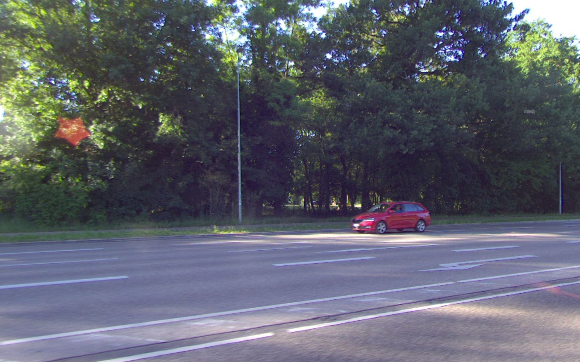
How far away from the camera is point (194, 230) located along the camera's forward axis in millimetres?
18733

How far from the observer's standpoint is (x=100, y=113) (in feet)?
71.6

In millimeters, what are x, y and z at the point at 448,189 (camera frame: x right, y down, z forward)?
(12834, 665, 33805)

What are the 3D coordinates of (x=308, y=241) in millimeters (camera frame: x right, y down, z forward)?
(657, 2027, 14407)

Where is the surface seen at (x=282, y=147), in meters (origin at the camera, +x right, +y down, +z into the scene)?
(-0.57, -2.25, 29.24)

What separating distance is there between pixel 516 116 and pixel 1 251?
962 inches

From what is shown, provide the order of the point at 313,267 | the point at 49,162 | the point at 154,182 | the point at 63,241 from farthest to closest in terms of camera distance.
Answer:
the point at 49,162
the point at 154,182
the point at 63,241
the point at 313,267

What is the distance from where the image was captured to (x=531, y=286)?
7066 mm

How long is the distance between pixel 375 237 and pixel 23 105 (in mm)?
17701

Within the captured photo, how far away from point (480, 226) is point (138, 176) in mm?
19177

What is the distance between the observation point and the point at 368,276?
7.72m

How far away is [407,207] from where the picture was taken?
20673mm

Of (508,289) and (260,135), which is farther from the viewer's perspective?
(260,135)

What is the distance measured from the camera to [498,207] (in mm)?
38403

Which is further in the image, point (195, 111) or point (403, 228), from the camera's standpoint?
point (195, 111)

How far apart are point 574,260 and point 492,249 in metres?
2.11

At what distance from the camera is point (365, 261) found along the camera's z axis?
9.39 meters

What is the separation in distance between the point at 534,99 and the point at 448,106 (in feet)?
16.9

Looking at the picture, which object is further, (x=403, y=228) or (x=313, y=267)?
(x=403, y=228)

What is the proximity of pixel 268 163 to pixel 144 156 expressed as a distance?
28.5ft

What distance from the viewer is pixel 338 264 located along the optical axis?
29.4 ft

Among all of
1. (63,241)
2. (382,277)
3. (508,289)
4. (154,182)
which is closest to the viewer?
(508,289)

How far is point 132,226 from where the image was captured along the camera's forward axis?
2107cm
